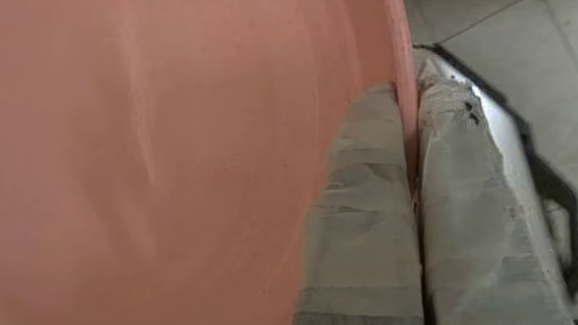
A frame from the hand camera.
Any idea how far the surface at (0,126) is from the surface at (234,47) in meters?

It's about 0.081 metres.

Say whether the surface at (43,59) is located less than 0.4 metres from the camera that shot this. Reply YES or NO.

YES.

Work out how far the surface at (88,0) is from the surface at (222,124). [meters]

Straight line: 0.050 metres.

